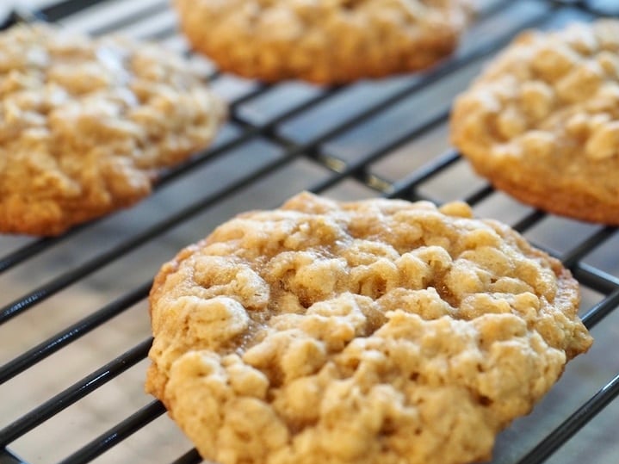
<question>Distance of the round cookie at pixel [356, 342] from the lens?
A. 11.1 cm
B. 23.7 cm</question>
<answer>B</answer>
